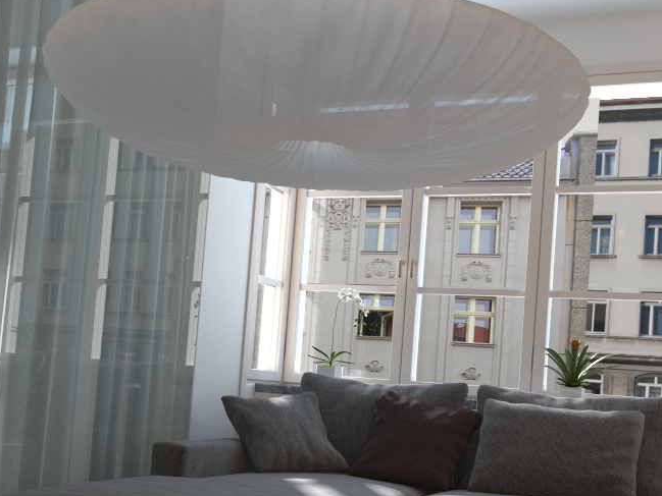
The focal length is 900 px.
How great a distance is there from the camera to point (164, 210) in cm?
395

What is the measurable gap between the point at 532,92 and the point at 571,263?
58.9 m

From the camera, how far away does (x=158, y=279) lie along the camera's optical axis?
12.8ft

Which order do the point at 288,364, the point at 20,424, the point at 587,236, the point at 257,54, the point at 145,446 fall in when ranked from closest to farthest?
1. the point at 257,54
2. the point at 20,424
3. the point at 145,446
4. the point at 288,364
5. the point at 587,236

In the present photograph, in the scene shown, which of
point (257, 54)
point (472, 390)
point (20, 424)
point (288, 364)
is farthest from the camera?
point (288, 364)

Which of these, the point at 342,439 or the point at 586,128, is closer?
the point at 342,439

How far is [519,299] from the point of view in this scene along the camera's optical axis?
60.4 meters

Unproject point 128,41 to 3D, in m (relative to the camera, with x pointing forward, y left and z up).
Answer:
(2.04, 0.45, 0.45)

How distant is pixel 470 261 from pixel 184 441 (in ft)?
196

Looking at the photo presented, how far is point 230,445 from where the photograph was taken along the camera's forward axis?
12.3 ft

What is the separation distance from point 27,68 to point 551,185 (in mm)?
2628

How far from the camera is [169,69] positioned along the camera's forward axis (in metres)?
2.06

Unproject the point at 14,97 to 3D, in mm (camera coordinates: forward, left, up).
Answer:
(3108, 1074, 509)

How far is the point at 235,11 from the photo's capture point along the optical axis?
189 centimetres

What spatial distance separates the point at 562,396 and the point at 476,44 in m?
2.64

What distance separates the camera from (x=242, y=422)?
3.86 metres

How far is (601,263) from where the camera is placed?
194 ft

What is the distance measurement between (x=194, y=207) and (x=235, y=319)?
2.19ft

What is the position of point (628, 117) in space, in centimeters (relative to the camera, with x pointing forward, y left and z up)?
(5943, -1909, 828)

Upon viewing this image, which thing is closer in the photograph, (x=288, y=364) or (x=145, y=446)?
(x=145, y=446)

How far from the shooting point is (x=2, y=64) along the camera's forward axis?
3059mm

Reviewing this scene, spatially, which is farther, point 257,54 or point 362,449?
point 362,449

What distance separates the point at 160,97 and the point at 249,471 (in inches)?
85.1
